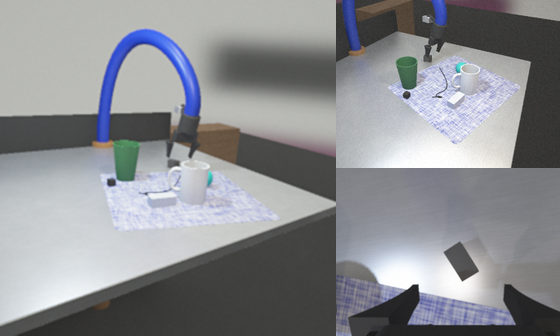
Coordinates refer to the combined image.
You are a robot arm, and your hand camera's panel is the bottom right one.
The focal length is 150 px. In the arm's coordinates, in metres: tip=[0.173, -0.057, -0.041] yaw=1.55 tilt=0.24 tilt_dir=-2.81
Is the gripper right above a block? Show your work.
Block: pixel (461, 261)
Spot straight below the gripper: (464, 283)
Offset right in the picture ≈ -0.002 m
Offset up in the picture ≈ 0.029 m
Picture right, in the arm's axes = (cos(yaw), sin(yaw)) = (cos(1.55), sin(1.55)) = (0.021, 1.000)
Picture up, in the arm's axes = (-sin(yaw), cos(yaw)) = (-1.000, 0.021)
Move = offset right × picture right + offset up × picture up = -0.002 × (0.021, 1.000) + 0.029 × (-1.000, 0.021) = (-0.029, -0.001) m
New position = tip + move = (0.173, -0.057) + (-0.029, -0.001) = (0.144, -0.058) m
Distance to move = √((-0.029)² + (-0.001)²) = 0.029 m
Lined up (within 0.02 m)? 0.029 ≥ 0.02, so no
